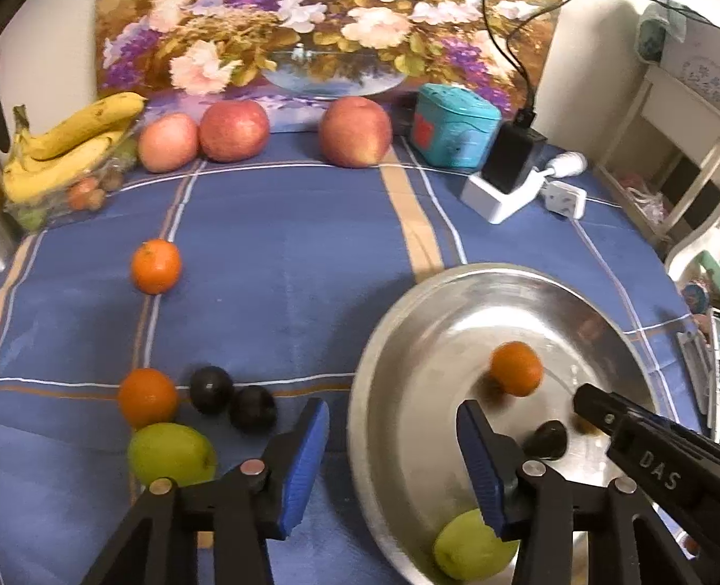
If you measured straight from the teal box at pixel x=457, y=126 to the green fruit at pixel x=171, y=453 with a ruler, what would you get, in m?
0.359m
Tell me the distance from the viewpoint to the power strip at pixel x=494, y=199. Answer in m.
0.280m
I'd like the distance from the camera to the teal box at pixel x=457, y=126. Answer in m.
0.296m
Do you think the steel bowl at pixel x=425, y=329 or the green fruit at pixel x=171, y=453 is closer to the camera?
the green fruit
The spot at pixel x=615, y=383 nearer to the lens than the dark plum at pixel x=545, y=439? (Y/N)
N
How far away does the spot at pixel x=224, y=394 sit from the point where this was shot, in m?
0.155m
